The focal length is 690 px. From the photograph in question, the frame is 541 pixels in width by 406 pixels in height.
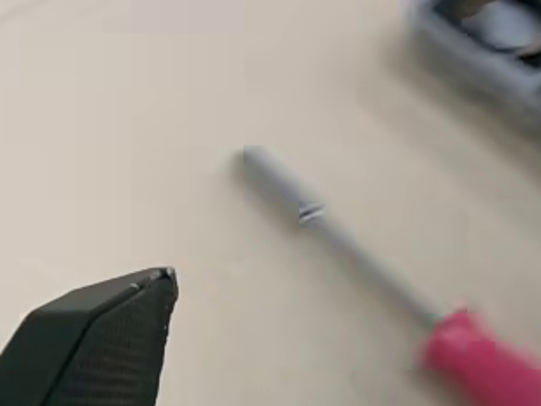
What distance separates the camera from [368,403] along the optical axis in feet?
0.593

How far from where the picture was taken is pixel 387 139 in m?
0.232

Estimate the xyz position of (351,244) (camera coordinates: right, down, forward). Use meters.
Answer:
(0.025, 0.013, 0.210)

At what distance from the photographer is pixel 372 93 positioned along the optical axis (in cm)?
24.5

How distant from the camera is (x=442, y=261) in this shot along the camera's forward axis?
20.3cm

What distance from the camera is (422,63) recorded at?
251 millimetres

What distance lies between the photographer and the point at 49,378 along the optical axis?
0.067 metres

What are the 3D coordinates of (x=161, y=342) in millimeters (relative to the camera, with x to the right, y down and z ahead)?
(-15, 20, 100)

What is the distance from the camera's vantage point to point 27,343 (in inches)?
2.83

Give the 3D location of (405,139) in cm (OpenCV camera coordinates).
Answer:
(4.6, -2.1, 23.1)

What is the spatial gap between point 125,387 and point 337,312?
0.395 feet

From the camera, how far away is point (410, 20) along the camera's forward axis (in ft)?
0.826

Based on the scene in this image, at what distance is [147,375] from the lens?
3.65 inches
